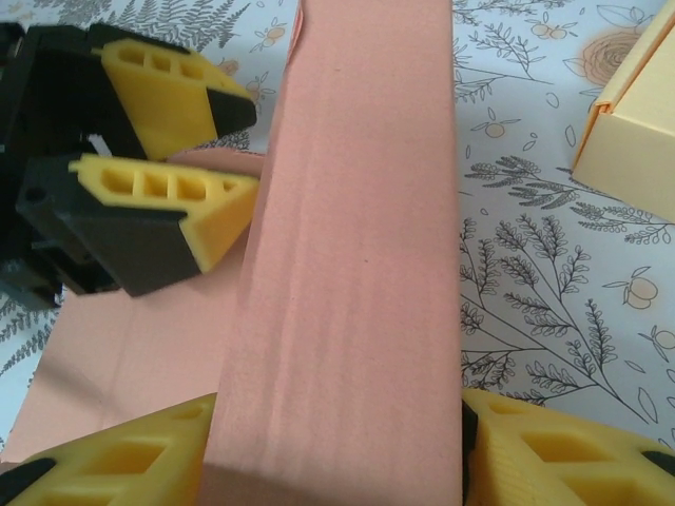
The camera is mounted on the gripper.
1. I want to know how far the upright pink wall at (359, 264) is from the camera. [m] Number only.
0.078
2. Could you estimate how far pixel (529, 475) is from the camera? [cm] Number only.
5.8
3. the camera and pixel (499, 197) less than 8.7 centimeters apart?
No.
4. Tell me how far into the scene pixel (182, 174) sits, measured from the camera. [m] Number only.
0.145
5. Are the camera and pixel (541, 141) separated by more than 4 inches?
Yes.
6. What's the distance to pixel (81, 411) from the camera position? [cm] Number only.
17.9
